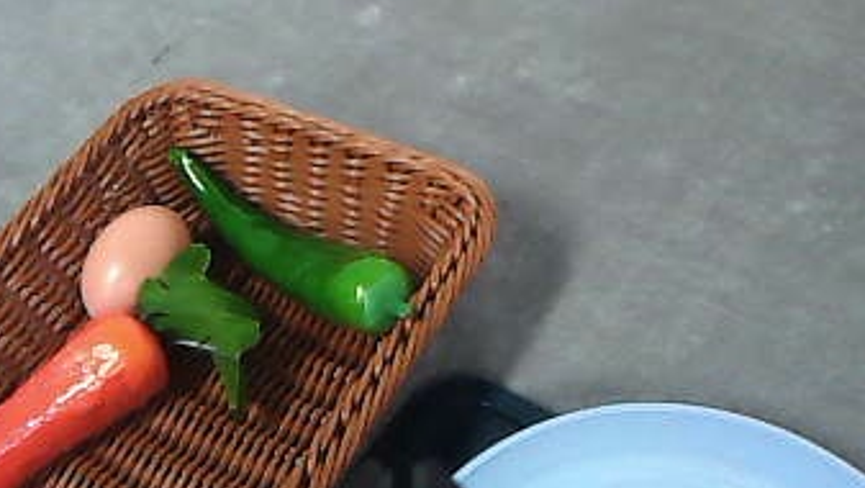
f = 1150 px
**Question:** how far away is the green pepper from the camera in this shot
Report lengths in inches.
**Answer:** About 19.0 inches

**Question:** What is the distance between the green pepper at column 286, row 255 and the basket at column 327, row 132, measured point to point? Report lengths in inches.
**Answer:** About 2.3 inches

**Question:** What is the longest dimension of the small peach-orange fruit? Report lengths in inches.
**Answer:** About 2.2 inches

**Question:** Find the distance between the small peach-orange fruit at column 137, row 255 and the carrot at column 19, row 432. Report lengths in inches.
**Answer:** About 3.3 inches

